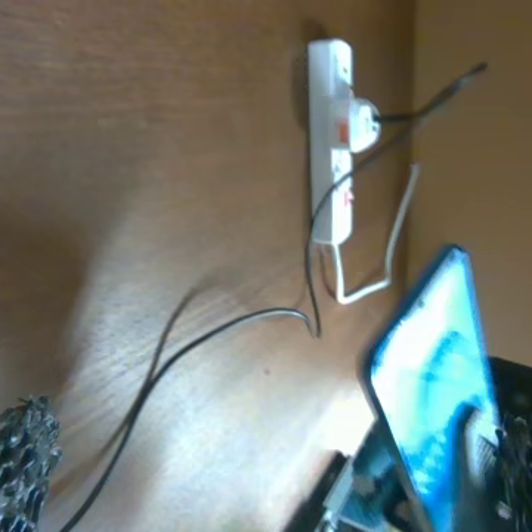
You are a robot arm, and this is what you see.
(1) quick depth q: does the white adapter at (343, 124) need to go farther from the cam or closer to the cam to get to the phone at (426, 371)?
[a] closer [b] farther
Solution: [a] closer
(2) Is the phone at (426, 371) down or up from the white adapter at (343, 124) as it appears in the image?
[a] up [b] down
Solution: [b] down
(3) are my fingertips right of the phone at (426, 371)?
[a] Yes [b] No
Solution: [b] No
(4) in the photo, which way should the gripper shift sideways to get in line with the white adapter at (343, 124)?
[a] left [b] right
Solution: [b] right
